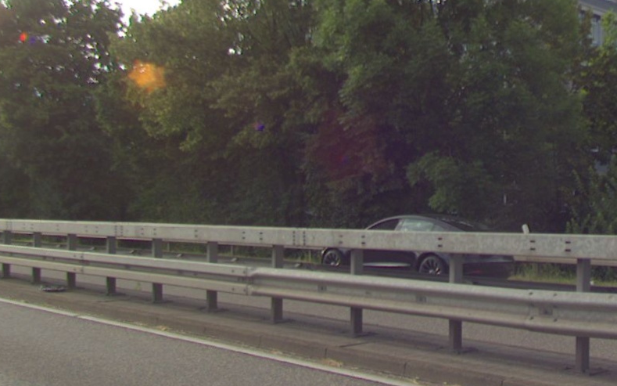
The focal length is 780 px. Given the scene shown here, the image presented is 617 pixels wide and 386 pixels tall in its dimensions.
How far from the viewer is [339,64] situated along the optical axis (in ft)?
71.2

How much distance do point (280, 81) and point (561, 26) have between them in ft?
29.4

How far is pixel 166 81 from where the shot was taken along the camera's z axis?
86.7 feet

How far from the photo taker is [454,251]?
6722 mm

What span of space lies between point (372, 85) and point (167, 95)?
433 inches

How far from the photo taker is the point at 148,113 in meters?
32.0

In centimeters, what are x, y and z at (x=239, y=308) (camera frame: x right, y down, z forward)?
(-86, 147, 1050)

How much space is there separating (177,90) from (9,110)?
1567 centimetres

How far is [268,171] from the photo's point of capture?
28.6 meters

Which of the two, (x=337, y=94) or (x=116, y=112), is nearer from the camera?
(x=337, y=94)

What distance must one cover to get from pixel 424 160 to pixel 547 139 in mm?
4023

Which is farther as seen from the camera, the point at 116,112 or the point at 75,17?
the point at 75,17

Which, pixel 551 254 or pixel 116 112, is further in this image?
pixel 116 112

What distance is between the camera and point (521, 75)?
21777 millimetres

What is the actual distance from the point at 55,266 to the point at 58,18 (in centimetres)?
3548

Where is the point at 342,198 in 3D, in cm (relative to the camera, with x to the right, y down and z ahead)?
(115, 18, 2471)

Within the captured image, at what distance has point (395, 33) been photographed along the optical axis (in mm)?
20386

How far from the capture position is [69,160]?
40539 millimetres

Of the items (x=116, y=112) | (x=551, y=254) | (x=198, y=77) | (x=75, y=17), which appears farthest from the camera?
(x=75, y=17)

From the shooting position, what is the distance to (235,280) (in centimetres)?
896

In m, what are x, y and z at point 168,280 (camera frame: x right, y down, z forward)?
(-1.67, 1.05, 9.97)

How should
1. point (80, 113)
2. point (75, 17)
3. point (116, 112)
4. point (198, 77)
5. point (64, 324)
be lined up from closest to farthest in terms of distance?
point (64, 324), point (198, 77), point (116, 112), point (80, 113), point (75, 17)

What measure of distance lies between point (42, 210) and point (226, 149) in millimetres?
16206
